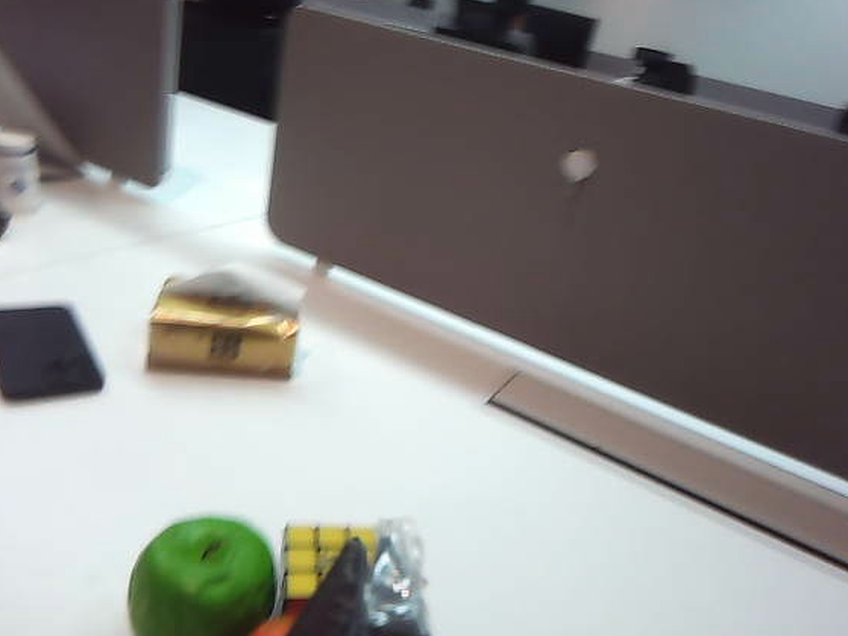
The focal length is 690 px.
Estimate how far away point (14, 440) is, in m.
0.523
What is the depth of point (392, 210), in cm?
86.7
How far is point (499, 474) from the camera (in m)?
0.620
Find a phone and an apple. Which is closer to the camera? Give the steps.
Phone: pixel (43, 358), depth ≈ 61.4 cm
Apple: pixel (202, 580), depth ≈ 36.0 cm
Comparison: 36.0 < 61.4
Closer: apple
